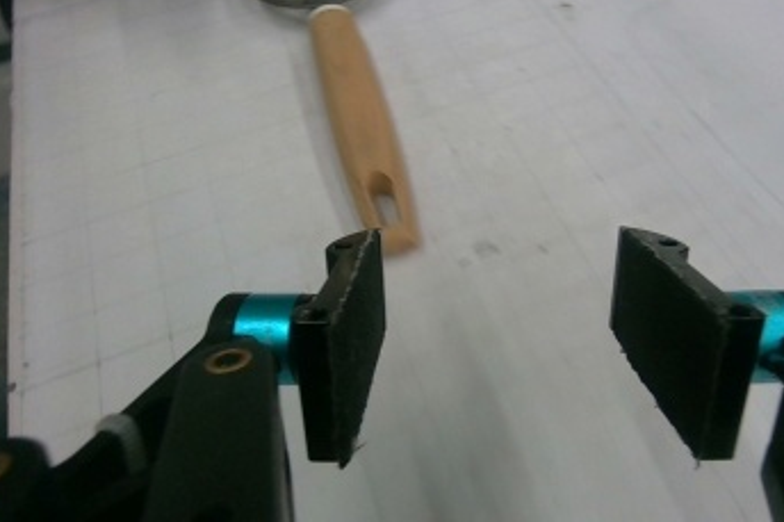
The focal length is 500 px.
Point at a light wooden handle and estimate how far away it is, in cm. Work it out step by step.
Pixel: (363, 128)
Opposite edges: (334, 136), (393, 121)
Apparent size = √((393 − 334)² + (136 − 121)²) = 61 px
True size ≈ 2.4 cm
Depth = focal length × true size ÷ apparent size = 500 × 2.4 ÷ 61 = 19.7 cm
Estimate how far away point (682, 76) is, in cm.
22.2
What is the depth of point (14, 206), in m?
0.195
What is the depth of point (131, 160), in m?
0.204
